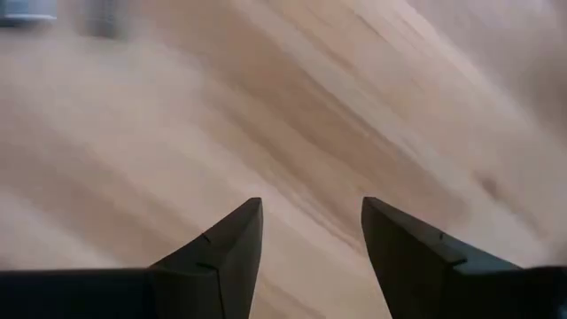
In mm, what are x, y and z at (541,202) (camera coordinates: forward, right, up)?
(174, 155, -26)

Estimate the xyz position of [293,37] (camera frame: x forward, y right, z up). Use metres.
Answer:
(0.150, 0.003, 0.064)

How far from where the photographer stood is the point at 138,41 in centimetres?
15.0

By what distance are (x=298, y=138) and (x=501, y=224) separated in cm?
13.8

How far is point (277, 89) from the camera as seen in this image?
0.514ft

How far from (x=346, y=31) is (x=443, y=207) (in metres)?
0.118

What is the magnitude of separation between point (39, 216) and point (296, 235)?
0.156 meters

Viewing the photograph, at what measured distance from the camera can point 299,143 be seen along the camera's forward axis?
6.45 inches

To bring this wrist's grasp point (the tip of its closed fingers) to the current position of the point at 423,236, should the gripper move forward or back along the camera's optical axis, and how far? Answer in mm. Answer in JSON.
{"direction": "back", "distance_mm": 36}

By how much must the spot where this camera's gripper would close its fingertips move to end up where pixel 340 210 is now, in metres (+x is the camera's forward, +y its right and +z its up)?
(0.065, 0.021, -0.012)

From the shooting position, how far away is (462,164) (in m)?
0.168

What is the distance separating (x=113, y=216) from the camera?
0.173 metres

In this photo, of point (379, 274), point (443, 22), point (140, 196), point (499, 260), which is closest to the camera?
point (499, 260)

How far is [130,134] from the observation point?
161 mm

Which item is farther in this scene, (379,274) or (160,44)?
(160,44)

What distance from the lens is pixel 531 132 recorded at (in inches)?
6.45

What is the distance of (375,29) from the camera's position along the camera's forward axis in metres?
0.150

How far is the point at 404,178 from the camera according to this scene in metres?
0.170

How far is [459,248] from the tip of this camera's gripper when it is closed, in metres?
0.051

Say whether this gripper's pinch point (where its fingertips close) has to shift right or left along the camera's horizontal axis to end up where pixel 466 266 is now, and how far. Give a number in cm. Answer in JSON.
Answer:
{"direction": "right", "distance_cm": 2.6}

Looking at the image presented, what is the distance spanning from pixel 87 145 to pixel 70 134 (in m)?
0.011

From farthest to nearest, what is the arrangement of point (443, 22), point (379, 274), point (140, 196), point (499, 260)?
point (140, 196)
point (443, 22)
point (379, 274)
point (499, 260)

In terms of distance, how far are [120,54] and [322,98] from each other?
110 mm

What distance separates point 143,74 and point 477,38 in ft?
0.587

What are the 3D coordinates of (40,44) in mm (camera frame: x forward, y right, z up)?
(150, -130, 61)

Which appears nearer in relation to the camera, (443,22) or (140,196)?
(443,22)

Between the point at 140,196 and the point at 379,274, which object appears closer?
the point at 379,274
